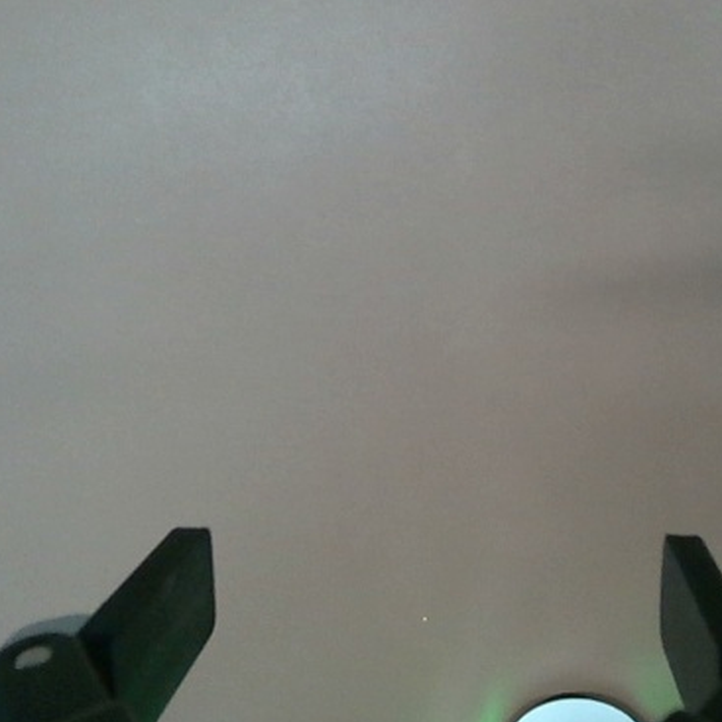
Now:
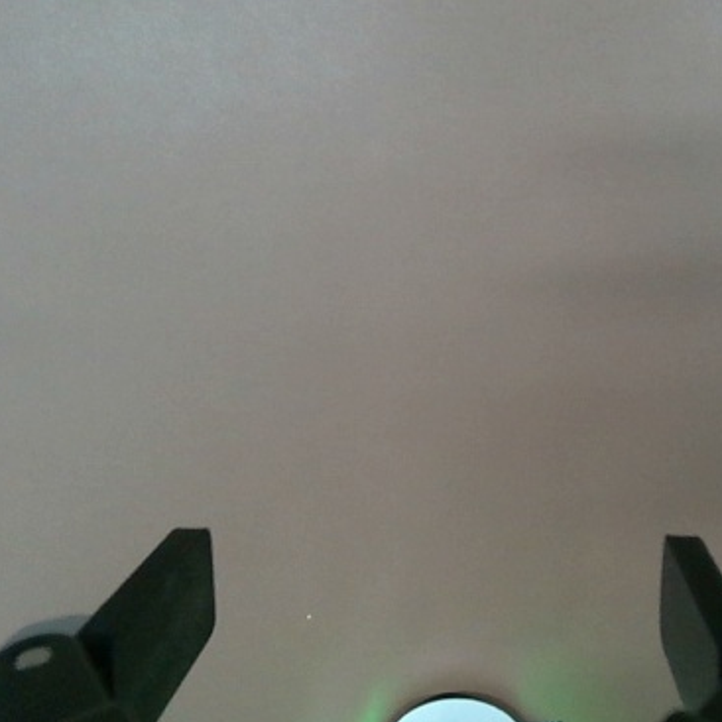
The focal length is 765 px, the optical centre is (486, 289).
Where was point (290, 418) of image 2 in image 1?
[396, 424]
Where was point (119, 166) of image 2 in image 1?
[225, 193]
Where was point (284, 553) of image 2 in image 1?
[397, 558]
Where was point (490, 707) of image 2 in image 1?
[608, 706]
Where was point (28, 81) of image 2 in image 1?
[142, 121]
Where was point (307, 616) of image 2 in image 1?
[423, 620]
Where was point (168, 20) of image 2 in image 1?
[263, 53]
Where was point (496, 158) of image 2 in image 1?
[581, 157]
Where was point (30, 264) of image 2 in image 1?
[150, 291]
